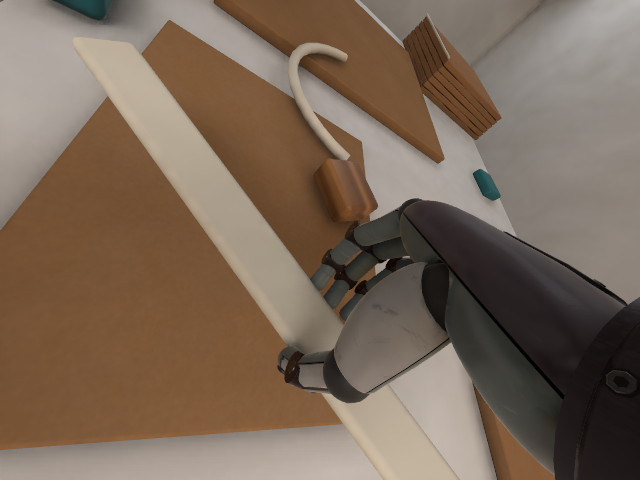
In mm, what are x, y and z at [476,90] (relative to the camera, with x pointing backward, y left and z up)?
(-1212, -770, 736)

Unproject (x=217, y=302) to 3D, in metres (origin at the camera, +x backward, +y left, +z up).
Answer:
(-0.262, 0.109, -0.066)

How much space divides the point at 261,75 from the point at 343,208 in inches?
14.39

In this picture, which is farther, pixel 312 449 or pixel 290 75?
pixel 290 75

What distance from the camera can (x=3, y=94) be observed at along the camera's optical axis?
0.254 meters

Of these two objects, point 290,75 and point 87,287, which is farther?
point 290,75

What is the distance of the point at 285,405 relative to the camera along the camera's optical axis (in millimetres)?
257

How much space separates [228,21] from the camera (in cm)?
53.7

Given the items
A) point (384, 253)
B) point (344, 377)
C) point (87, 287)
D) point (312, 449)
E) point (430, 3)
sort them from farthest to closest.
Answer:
point (430, 3) → point (312, 449) → point (87, 287) → point (384, 253) → point (344, 377)

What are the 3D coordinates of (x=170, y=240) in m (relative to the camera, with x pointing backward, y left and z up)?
(-0.261, 0.159, -0.001)

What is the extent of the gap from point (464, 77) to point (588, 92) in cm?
124.1

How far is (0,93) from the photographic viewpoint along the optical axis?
253 mm

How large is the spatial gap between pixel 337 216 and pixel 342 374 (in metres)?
0.317

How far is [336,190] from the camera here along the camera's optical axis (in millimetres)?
393

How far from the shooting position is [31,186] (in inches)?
9.28

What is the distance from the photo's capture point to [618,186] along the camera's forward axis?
1403mm

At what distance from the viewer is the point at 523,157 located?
1.874 meters

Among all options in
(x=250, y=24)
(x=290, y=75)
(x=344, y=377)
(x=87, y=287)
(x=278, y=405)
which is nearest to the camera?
(x=344, y=377)

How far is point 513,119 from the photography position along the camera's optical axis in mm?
2024

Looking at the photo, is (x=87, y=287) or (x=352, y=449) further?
(x=352, y=449)

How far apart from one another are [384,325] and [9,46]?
0.484 meters

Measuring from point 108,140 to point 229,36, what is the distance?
15.93 inches

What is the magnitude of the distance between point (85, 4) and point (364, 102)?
591 mm
